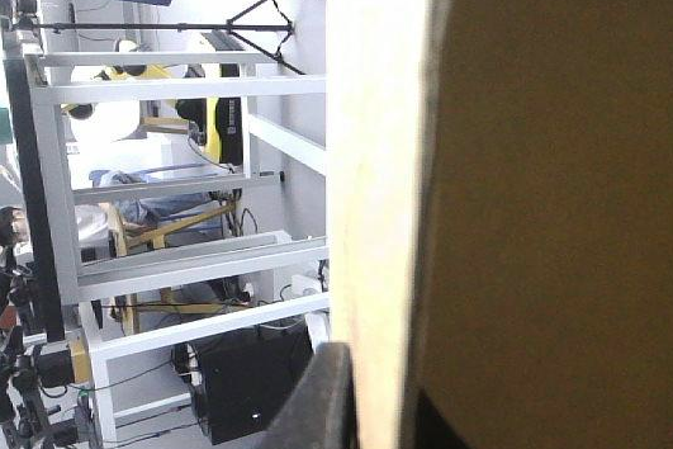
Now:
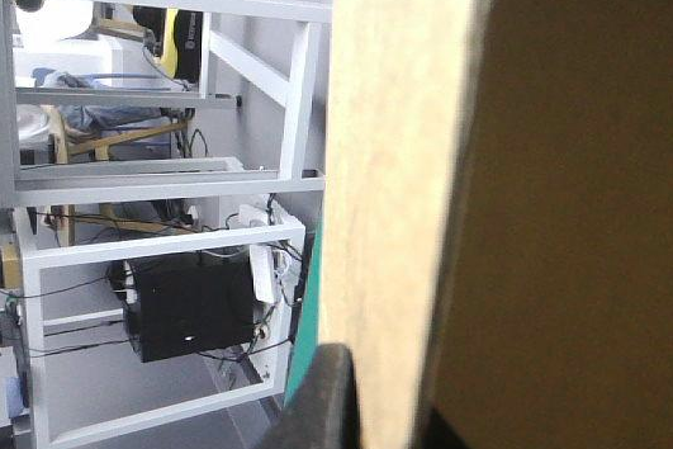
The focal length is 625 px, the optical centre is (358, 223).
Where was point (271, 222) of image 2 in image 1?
[324, 289]
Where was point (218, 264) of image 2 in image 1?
[277, 337]
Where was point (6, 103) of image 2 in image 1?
[65, 205]
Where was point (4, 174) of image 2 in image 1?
[67, 272]
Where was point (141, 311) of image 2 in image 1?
[207, 392]
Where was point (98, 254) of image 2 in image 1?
[161, 339]
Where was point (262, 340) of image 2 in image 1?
hidden
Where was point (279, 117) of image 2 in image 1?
[321, 186]
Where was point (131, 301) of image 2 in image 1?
[196, 383]
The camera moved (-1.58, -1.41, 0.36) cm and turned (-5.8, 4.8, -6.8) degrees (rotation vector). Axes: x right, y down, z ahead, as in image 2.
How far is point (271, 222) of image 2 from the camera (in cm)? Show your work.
Same point in image 1: (324, 289)
Lens distortion: small
Without the rotation = (324, 289) rotated by (5.8, -4.8, 6.8) degrees = (268, 218)
Disparity in y = 218 - 222 = -4 px, too small to triangulate
Depth: about 269.1 cm
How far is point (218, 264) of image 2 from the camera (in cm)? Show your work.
Same point in image 1: (277, 337)
Lens distortion: small
Without the rotation = (277, 337) rotated by (5.8, -4.8, 6.8) degrees = (215, 260)
Disparity in y = 260 - 264 = -4 px, too small to triangulate
Depth: about 266.5 cm
